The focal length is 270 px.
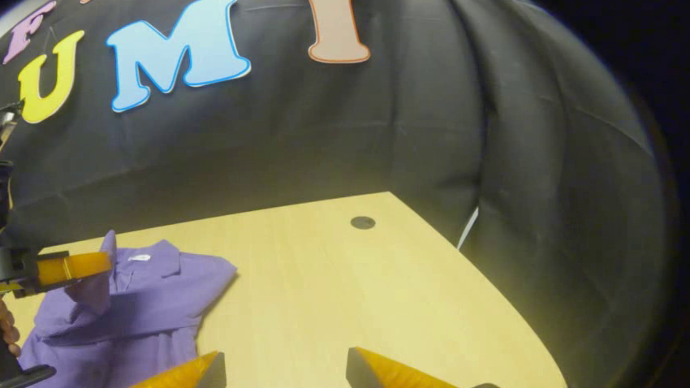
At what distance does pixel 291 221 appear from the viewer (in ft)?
1.855

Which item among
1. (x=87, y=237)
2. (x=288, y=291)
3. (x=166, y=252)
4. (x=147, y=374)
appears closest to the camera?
(x=147, y=374)

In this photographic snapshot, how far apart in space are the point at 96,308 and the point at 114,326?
0.197 ft

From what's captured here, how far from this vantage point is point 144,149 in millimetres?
477

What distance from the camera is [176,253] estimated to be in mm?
416

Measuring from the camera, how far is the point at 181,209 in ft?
1.836

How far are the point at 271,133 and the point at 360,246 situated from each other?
0.342m

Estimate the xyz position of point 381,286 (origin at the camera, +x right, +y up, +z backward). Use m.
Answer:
(0.062, -0.155, -0.374)

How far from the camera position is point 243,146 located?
557mm

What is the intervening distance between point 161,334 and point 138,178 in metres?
0.458

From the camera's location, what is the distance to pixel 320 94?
570 mm

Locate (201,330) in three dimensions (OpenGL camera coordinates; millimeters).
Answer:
(-186, -207, -264)

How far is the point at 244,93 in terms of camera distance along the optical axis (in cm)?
50.8

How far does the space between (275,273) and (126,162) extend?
491 millimetres

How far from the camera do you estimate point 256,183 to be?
1.973 feet

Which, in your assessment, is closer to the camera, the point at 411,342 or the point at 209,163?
the point at 411,342

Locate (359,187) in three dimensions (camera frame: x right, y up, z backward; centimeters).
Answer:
(3.9, 1.9, -69.7)

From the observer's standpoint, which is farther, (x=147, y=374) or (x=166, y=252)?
(x=166, y=252)

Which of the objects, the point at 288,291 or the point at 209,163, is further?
the point at 209,163

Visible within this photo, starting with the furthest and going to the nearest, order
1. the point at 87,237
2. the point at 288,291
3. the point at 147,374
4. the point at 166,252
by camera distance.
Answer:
the point at 87,237, the point at 166,252, the point at 288,291, the point at 147,374

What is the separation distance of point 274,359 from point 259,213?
1.389 feet

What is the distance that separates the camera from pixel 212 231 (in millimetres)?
520

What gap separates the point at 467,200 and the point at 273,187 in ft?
1.760
